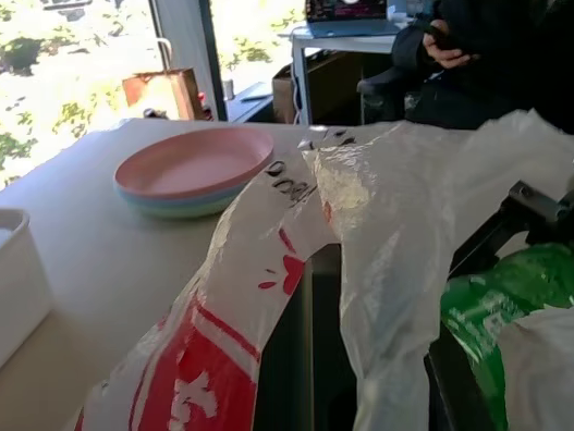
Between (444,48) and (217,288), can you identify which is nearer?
(217,288)

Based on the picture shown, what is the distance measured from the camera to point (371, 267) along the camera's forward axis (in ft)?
0.228

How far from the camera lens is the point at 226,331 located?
11.0cm

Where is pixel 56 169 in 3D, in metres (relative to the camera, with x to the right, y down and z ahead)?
(-0.310, -0.062, 0.581)

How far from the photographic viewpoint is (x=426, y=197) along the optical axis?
0.084 metres

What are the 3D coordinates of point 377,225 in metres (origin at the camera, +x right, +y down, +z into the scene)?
(0.016, 0.002, 0.077)

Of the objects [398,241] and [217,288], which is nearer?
[398,241]

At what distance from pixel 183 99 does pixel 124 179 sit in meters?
0.789

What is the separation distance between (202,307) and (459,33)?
96.3cm

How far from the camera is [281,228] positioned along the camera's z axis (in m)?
0.123

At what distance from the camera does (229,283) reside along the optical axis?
117 millimetres

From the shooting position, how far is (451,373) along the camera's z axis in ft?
0.192

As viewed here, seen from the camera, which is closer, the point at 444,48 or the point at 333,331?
the point at 333,331

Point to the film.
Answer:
[204, 374]

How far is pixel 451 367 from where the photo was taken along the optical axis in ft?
0.193

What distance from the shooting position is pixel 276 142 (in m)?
0.599

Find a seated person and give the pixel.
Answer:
(520, 36)

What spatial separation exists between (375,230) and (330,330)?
0.068 ft

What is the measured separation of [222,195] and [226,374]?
0.363 metres
